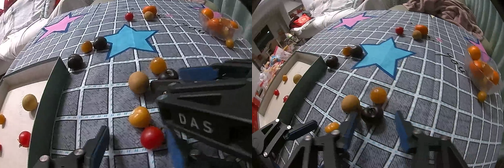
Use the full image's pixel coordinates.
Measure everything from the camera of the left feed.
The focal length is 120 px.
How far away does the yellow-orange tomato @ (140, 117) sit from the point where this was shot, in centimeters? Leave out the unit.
12
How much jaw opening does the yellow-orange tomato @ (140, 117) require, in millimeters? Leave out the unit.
21
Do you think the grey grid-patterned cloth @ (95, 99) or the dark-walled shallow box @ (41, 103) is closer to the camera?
dark-walled shallow box
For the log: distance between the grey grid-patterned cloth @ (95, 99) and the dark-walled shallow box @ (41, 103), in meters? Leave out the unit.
0.07
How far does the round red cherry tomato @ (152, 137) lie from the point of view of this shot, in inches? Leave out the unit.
4
